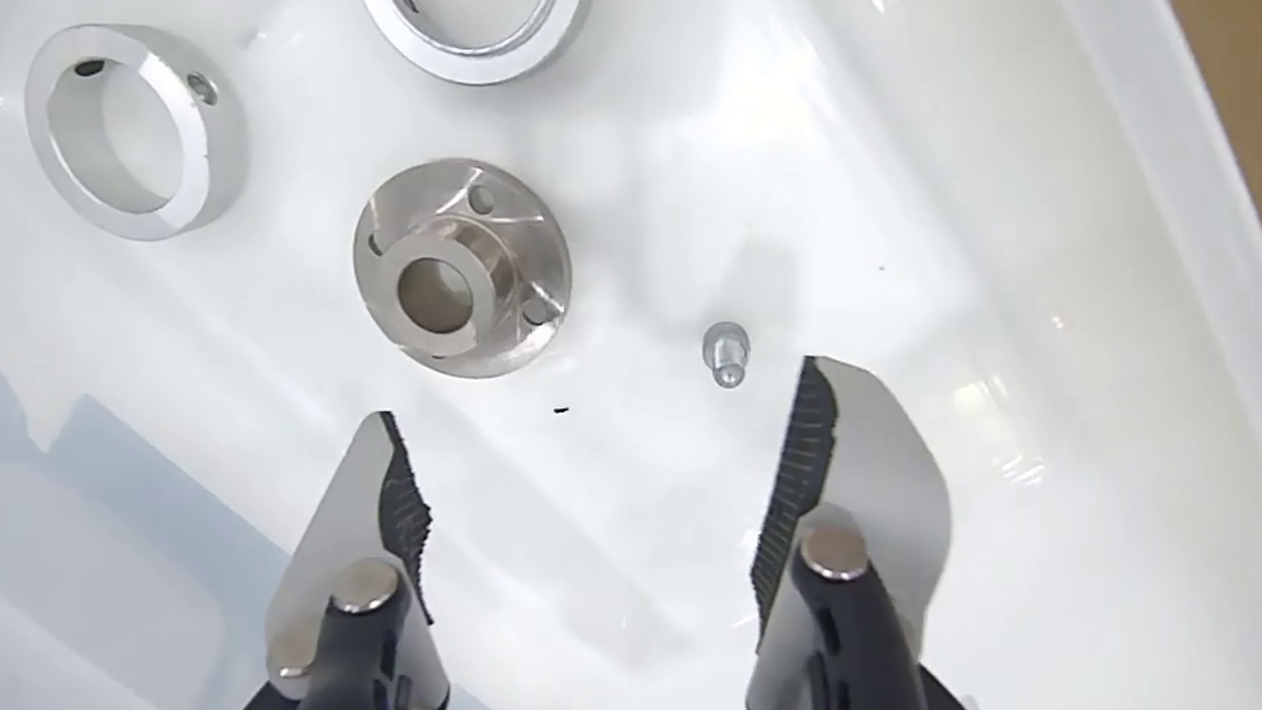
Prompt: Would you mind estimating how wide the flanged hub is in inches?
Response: Just about 2.2 inches.

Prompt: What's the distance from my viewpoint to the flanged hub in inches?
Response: Approximately 6.1 inches.

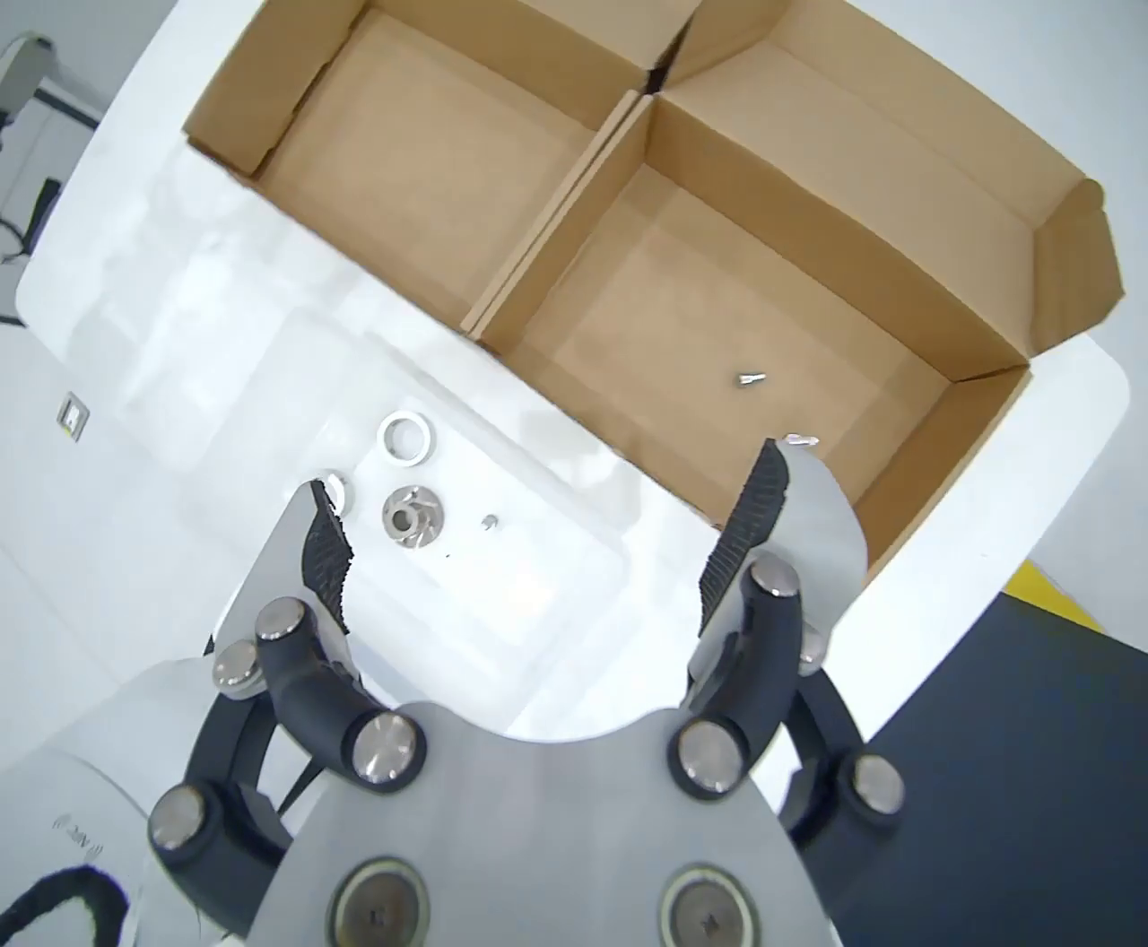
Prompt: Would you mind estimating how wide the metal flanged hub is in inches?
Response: Just about 2.0 inches.

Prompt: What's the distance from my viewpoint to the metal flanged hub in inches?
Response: Approximately 14.5 inches.

